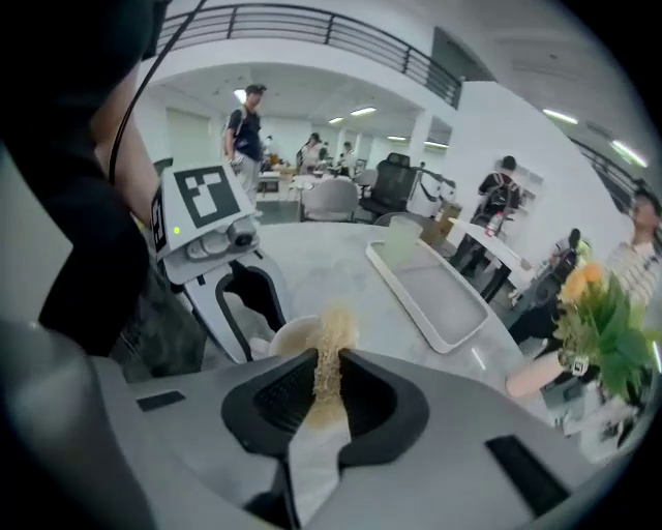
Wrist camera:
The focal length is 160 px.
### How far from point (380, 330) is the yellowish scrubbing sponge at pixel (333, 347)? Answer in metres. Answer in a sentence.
In the real scene, the yellowish scrubbing sponge at pixel (333, 347) and point (380, 330) are separated by 0.18 m, point to point.

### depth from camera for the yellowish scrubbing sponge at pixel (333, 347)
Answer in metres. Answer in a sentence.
Measured from the camera, the yellowish scrubbing sponge at pixel (333, 347) is 0.11 m away.

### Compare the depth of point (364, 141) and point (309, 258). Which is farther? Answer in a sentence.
Of point (364, 141) and point (309, 258), the one with the larger depth is point (364, 141).

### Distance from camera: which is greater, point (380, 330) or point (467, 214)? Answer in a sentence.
When point (380, 330) and point (467, 214) are compared by camera distance, the farther is point (467, 214).

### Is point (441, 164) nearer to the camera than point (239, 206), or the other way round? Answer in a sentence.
Depth-wise, of point (239, 206) and point (441, 164), the nearer is point (239, 206).

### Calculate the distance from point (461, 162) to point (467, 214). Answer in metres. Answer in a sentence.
The distance of point (461, 162) from point (467, 214) is about 1.14 m.

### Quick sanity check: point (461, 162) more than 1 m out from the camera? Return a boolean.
True

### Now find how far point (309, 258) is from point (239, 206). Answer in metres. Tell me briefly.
Straight-line distance, point (239, 206) to point (309, 258): 0.25 m.

